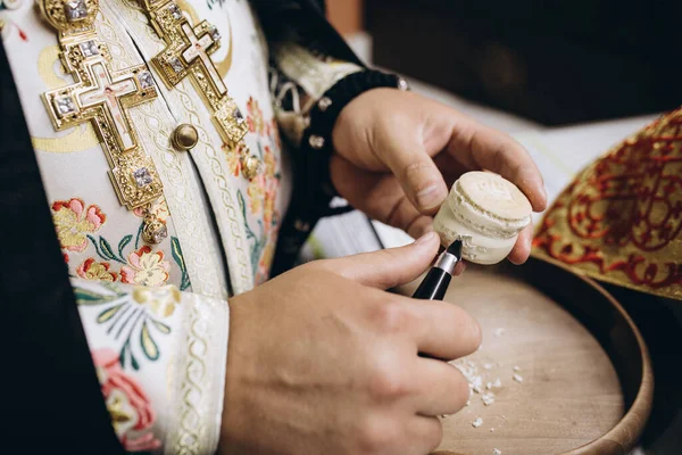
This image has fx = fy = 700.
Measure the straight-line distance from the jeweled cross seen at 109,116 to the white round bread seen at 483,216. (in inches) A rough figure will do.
10

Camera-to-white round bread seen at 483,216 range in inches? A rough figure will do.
18

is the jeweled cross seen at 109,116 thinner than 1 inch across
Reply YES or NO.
NO.

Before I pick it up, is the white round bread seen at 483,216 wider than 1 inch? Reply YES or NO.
YES.

